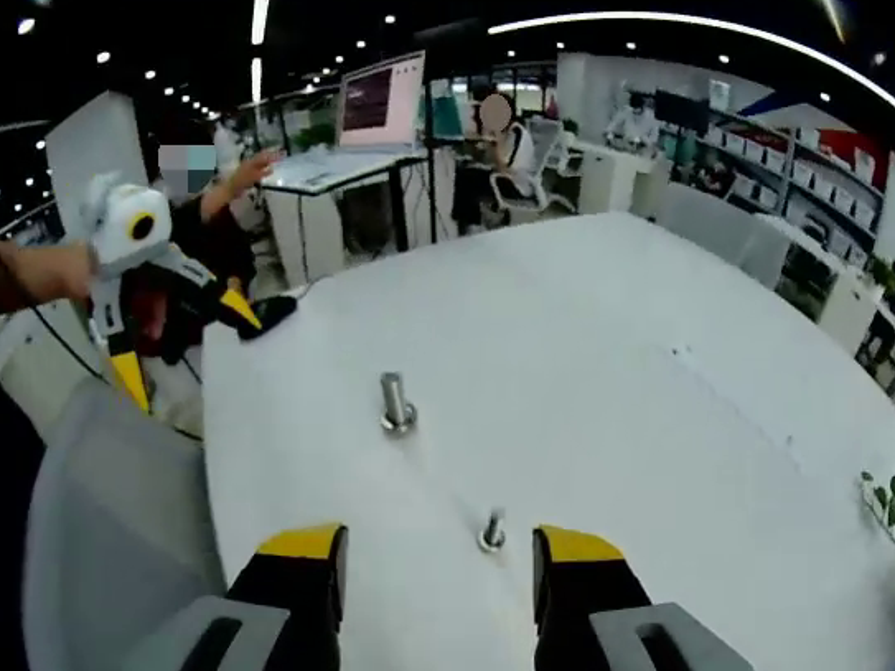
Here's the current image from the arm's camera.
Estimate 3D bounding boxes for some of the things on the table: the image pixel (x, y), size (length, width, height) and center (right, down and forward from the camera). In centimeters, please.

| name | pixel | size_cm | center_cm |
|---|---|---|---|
| silver metal bolt | [492, 538] | [2.0, 1.7, 3.1] | [3.7, 14.5, 22.7] |
| silver metal bolt | [399, 416] | [3.2, 1.9, 6.7] | [-4.7, 6.6, 31.0] |

